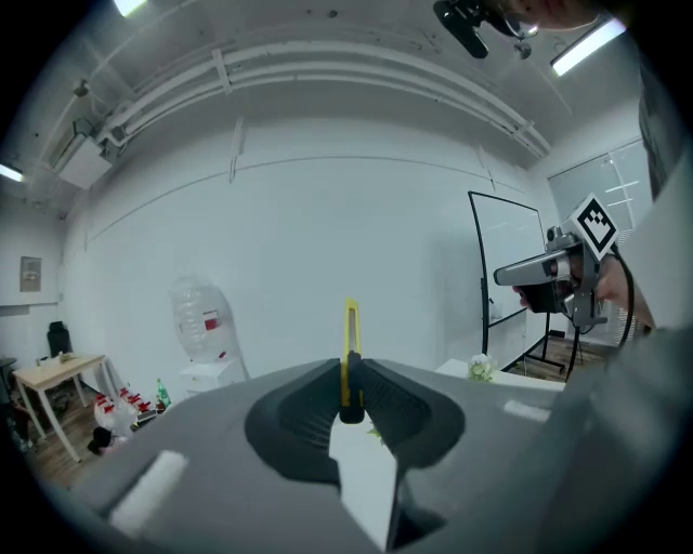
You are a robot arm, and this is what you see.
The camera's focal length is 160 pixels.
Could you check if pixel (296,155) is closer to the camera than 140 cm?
yes
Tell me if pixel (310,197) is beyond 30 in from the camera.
yes
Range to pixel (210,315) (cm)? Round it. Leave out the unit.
73
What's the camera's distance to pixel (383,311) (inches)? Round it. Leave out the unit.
41
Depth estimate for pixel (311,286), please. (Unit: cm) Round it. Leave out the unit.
98
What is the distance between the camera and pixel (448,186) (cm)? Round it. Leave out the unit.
119
